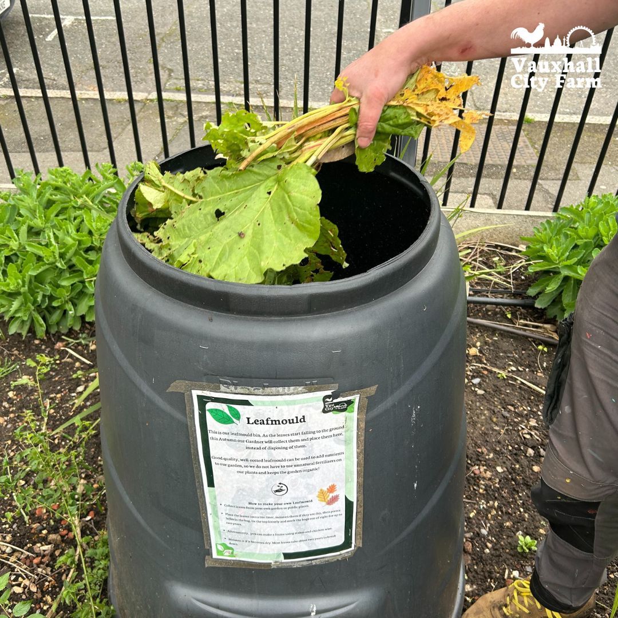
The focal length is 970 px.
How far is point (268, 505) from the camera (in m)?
1.328
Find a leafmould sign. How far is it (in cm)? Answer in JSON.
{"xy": [277, 471], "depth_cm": 129.4}
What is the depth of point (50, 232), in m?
2.280
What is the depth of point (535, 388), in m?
2.259
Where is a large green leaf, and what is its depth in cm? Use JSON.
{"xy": [245, 223], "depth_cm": 130.7}
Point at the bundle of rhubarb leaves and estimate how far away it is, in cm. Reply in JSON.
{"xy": [279, 185], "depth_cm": 131.8}
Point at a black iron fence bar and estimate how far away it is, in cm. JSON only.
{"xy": [546, 140], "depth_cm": 261.9}
